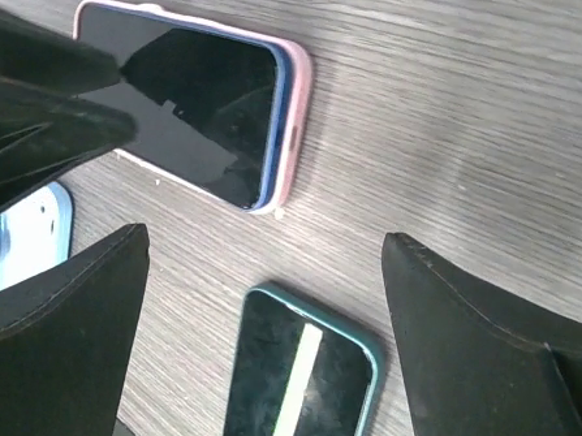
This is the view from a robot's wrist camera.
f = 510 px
Of pixel (387, 7) and pixel (167, 146), the one nearer the lens is pixel (387, 7).
Looking at pixel (448, 384) and pixel (524, 9), what sits nearer the lens is pixel (448, 384).
From the camera's viewpoint, the farther of pixel (453, 40) and pixel (21, 391) is pixel (453, 40).
Seen from the camera, pixel (412, 242) lies at a depth of one hundred thirty-one millimetres.
